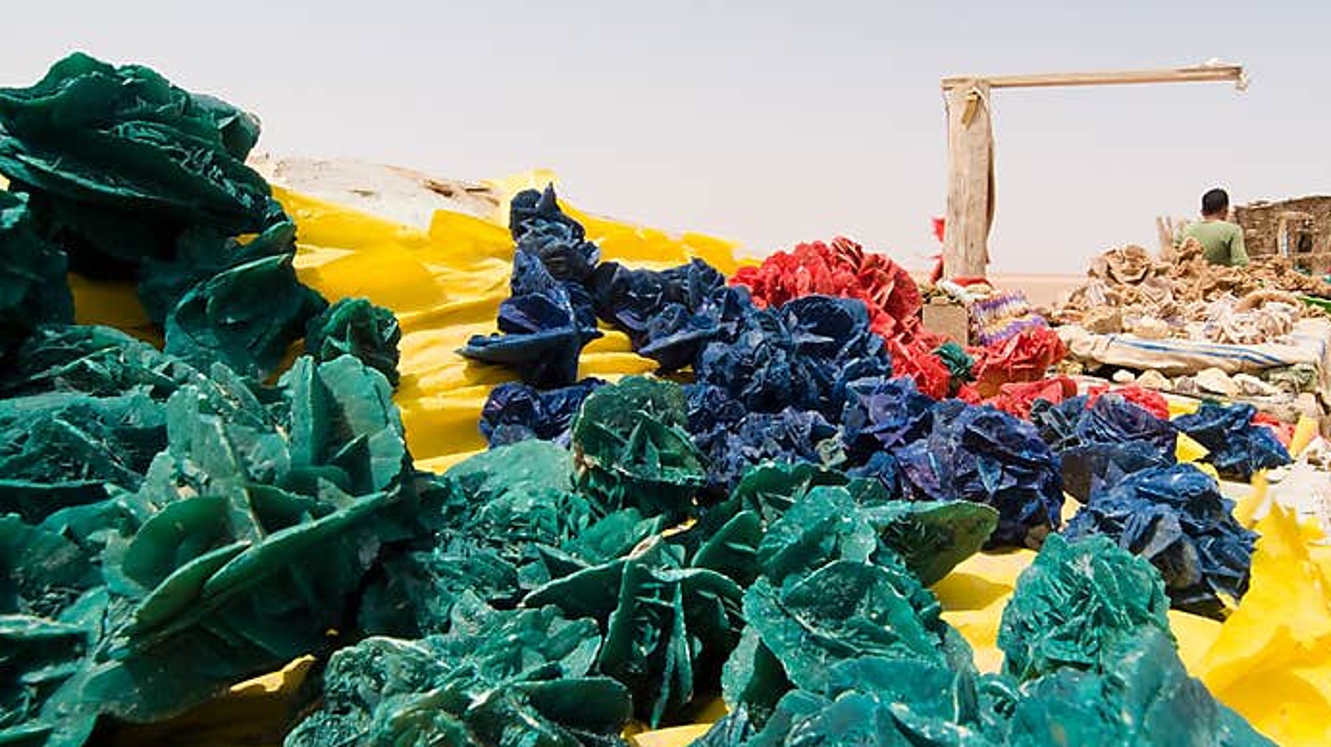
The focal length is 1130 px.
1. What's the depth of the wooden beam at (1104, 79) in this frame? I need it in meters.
Close to 4.940 m.
